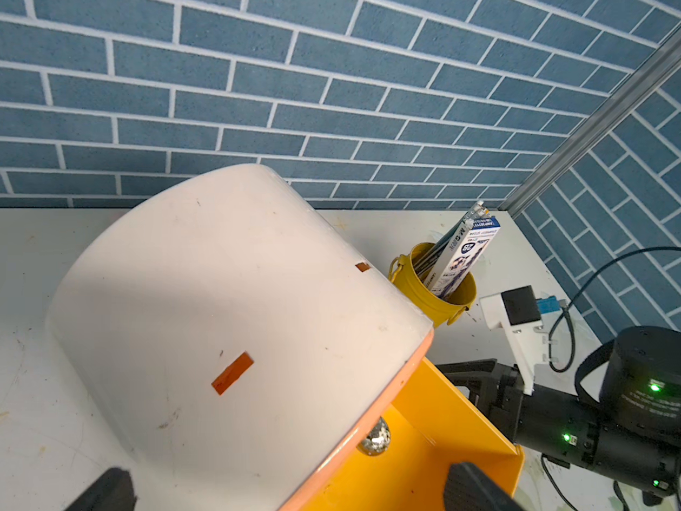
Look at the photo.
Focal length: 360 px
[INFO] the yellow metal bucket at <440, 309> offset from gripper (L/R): Right 18.9 cm
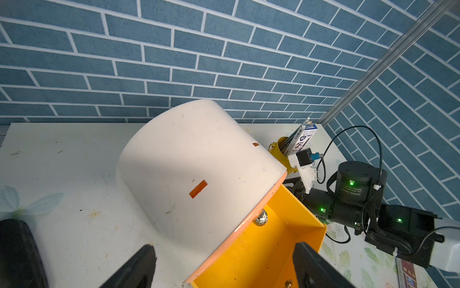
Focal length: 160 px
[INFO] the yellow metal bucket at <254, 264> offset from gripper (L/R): Right 5.7 cm
